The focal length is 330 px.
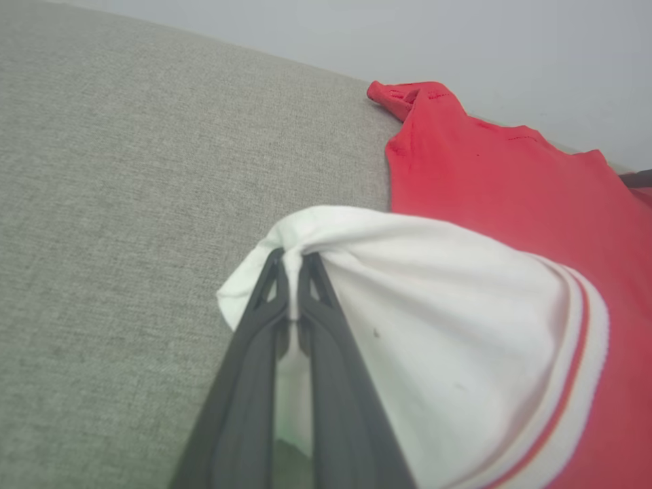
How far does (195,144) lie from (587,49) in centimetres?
57.9

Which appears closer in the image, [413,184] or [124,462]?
[124,462]

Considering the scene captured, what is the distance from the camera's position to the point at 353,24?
1.472ft

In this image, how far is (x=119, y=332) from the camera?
115 mm

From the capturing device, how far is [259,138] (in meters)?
0.205

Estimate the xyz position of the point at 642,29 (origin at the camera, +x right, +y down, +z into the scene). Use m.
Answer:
(0.443, -0.300, 0.452)

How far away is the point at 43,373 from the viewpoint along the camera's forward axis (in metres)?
0.101

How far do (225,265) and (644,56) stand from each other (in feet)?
2.211

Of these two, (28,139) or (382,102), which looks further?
(382,102)

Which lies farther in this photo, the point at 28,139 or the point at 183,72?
the point at 183,72

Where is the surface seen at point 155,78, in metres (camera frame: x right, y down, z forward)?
(-0.119, -0.116, 0.220)

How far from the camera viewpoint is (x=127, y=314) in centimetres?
11.9

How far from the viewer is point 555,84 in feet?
1.679

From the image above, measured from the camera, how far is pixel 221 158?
0.184 metres

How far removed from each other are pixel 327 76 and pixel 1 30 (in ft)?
0.855

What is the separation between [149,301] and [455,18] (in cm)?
51.9

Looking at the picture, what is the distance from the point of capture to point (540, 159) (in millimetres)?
307

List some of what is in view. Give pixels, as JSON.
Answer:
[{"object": "white sleeve", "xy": [450, 325]}]
